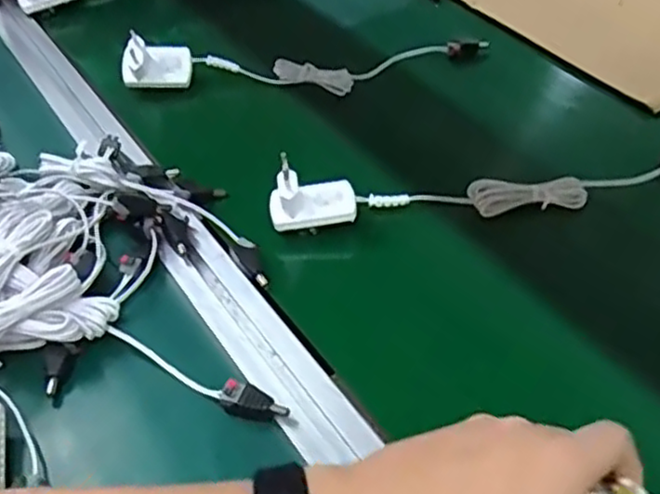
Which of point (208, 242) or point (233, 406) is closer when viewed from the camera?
point (233, 406)

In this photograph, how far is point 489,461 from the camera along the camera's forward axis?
0.276m

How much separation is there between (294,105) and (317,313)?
0.778 feet

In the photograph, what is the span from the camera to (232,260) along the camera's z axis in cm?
46.8

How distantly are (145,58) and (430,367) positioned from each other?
1.216 feet

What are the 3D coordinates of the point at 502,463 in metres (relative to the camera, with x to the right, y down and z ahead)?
(0.070, 0.088, 0.276)

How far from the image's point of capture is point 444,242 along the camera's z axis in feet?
1.658

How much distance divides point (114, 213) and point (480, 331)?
27.6 cm

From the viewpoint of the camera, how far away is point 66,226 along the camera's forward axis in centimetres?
44.9

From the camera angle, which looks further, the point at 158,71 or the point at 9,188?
the point at 158,71

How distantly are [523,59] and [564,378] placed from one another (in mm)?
319

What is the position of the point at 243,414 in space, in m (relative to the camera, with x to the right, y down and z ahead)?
(-0.048, 0.093, 0.380)

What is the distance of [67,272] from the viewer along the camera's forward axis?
1.330 feet

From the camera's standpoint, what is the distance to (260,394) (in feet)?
1.259

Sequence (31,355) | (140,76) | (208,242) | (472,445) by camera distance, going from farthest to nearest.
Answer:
1. (140,76)
2. (208,242)
3. (31,355)
4. (472,445)

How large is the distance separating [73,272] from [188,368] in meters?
0.089

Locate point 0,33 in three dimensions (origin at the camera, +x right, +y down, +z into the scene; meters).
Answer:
(-0.360, -0.233, 0.746)

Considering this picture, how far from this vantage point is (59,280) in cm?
40.3

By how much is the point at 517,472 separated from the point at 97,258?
0.299 m

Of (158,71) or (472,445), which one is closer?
(472,445)

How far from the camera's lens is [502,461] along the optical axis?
0.908 ft

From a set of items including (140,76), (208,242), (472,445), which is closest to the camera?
(472,445)

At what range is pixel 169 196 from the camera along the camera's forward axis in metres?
0.500
